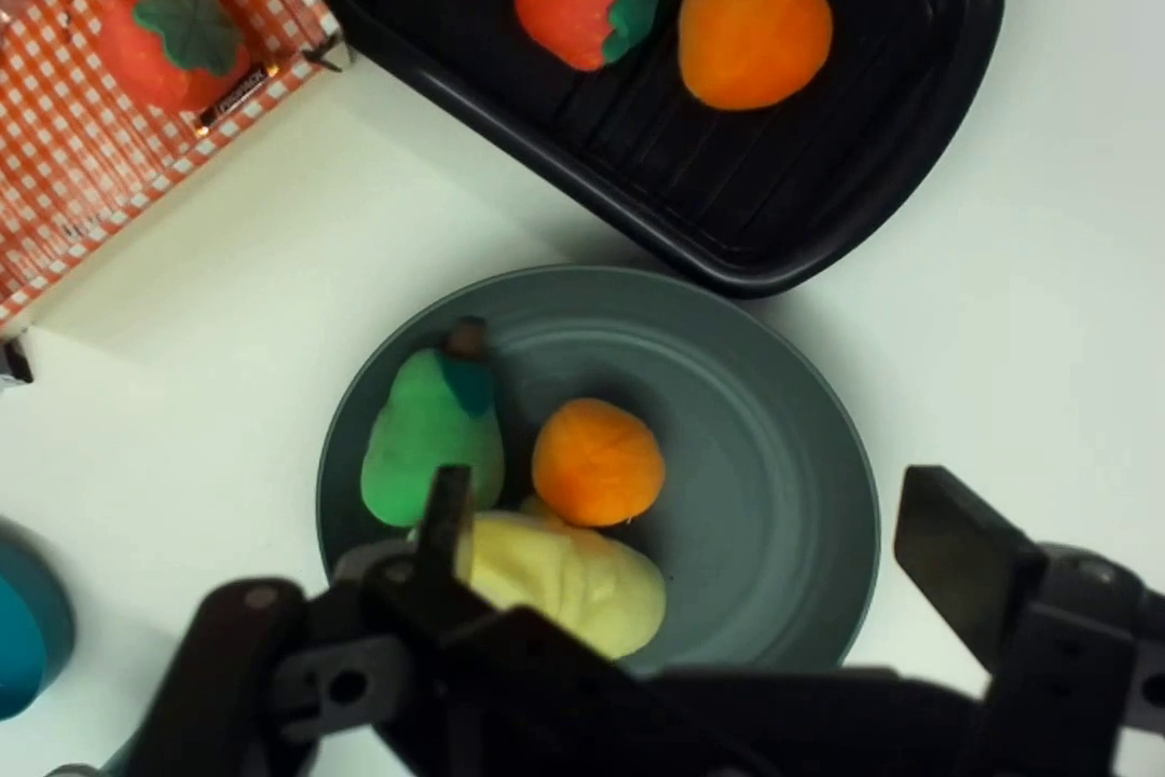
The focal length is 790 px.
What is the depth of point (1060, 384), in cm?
33.3
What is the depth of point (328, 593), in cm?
11.9
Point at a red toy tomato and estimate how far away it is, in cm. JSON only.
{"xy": [174, 55], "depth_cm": 29.7}
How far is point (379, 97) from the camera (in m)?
0.343
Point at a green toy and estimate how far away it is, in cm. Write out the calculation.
Location: (437, 430)
Opposite edges: (372, 432), (495, 414)
Span in the image = √((495 − 372)² + (432 − 414)²) = 124 px
Physical span ≈ 5.2 cm
Distance = focal length × physical span / span in the image = 790 × 5.2 / 124 = 33.1 cm
